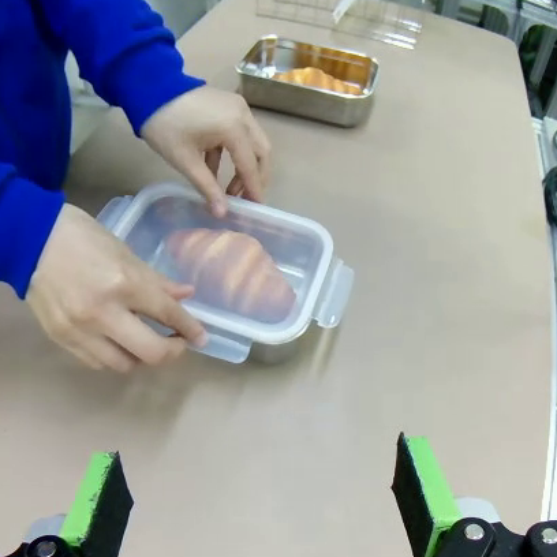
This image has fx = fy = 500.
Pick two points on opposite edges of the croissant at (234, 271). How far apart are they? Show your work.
True size ≈ 13.2 cm
Edge pixels: (164, 250), (293, 290)
Apparent size = √((293 - 164)² + (290 - 250)²) = 135 px
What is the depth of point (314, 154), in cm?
58.8
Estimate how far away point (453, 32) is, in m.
0.821
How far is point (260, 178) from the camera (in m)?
0.449
